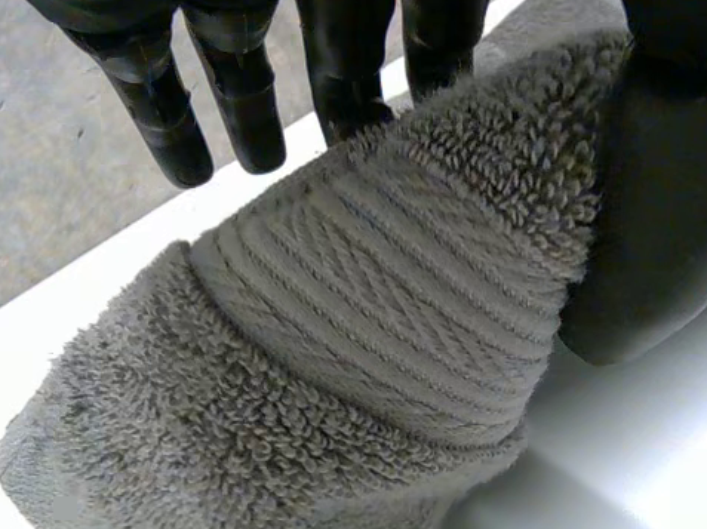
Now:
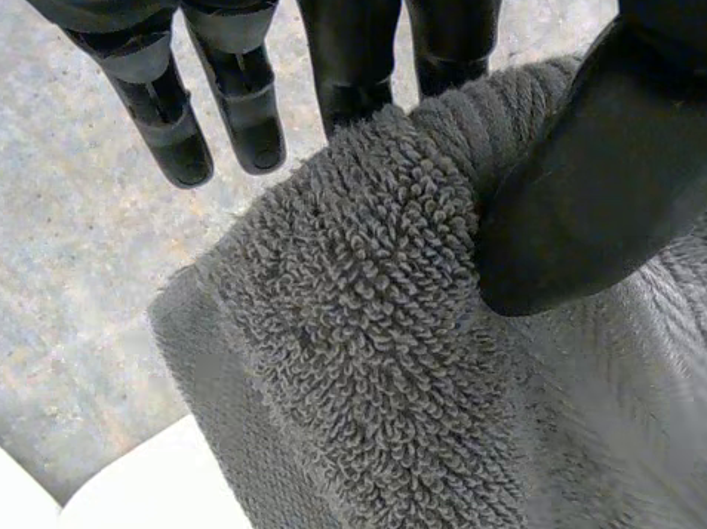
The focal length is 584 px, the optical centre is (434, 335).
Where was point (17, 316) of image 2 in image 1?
out of view
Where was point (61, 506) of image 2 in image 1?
out of view
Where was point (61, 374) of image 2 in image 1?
out of view
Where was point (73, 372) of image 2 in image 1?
out of view
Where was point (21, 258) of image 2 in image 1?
out of view
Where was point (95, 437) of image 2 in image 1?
out of view
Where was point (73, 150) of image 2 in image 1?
out of view
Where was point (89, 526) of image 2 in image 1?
out of view
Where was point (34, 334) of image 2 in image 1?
out of view
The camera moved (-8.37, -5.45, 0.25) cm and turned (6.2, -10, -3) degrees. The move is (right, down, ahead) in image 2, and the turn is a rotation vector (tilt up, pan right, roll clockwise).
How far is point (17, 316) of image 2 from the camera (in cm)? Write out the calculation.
In image 1: out of view, so can't triangulate
Depth by eye: about 56.5 cm
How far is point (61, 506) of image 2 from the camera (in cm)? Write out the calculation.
In image 1: out of view, so can't triangulate
Depth by eye: about 62.1 cm
